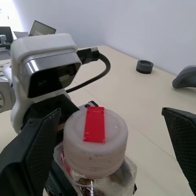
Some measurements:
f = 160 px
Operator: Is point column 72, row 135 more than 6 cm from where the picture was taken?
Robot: yes
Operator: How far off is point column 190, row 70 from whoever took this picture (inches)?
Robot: Estimated at 19.3 in.
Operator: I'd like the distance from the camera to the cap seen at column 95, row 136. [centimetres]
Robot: Looks like 9.1 cm.
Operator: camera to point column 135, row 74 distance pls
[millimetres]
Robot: 619 mm from the camera.
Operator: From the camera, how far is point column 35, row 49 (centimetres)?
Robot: Estimated at 10.4 cm.
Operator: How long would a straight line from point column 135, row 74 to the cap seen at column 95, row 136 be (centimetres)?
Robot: I get 55.9 cm.
